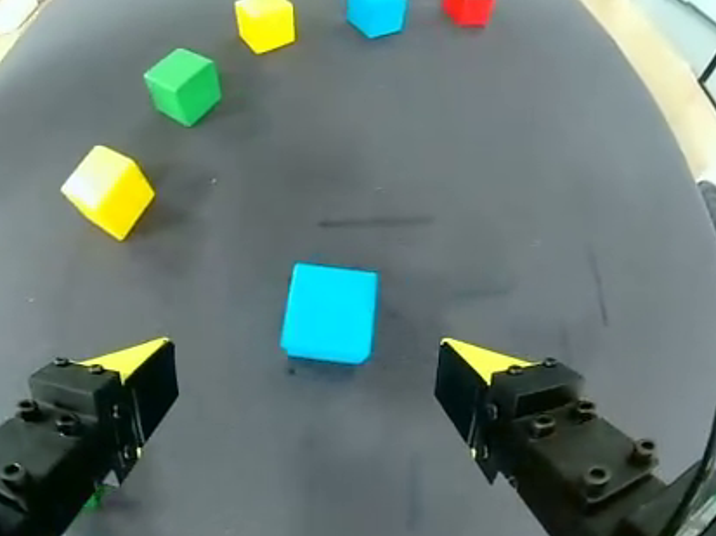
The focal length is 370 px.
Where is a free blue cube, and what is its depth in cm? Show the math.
Location: (333, 302)
Endpoints: (324, 359), (336, 268)
Size in pixels = sqrt((336 - 324)^2 + (359 - 268)^2) = 92 px
True size ≈ 3.2 cm
Distance from the camera = focal length * true size / size in pixels = 370 * 3.2 / 92 = 12.9 cm
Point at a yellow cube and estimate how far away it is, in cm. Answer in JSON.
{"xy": [106, 186], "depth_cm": 14.5}
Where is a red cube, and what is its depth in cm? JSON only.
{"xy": [468, 2], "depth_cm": 23.7}
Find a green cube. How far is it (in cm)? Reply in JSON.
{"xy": [182, 82], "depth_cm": 17.7}
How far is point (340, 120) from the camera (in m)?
0.202
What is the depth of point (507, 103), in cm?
21.4
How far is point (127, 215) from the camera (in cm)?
16.3
